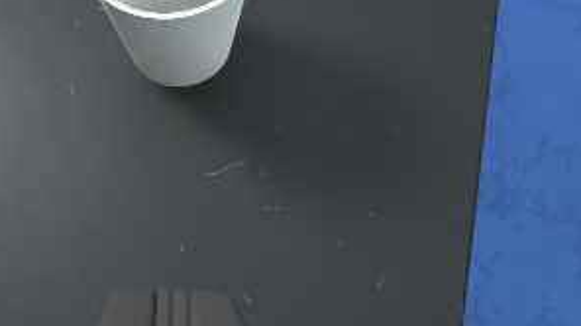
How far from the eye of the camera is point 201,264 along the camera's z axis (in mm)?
362

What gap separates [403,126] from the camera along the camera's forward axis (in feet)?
1.33

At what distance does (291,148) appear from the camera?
0.39 metres

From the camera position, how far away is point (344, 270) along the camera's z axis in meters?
0.37

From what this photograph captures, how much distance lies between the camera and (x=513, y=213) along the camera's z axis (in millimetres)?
1262

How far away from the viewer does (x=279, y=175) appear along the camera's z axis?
386mm

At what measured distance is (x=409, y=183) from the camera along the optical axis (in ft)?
1.28
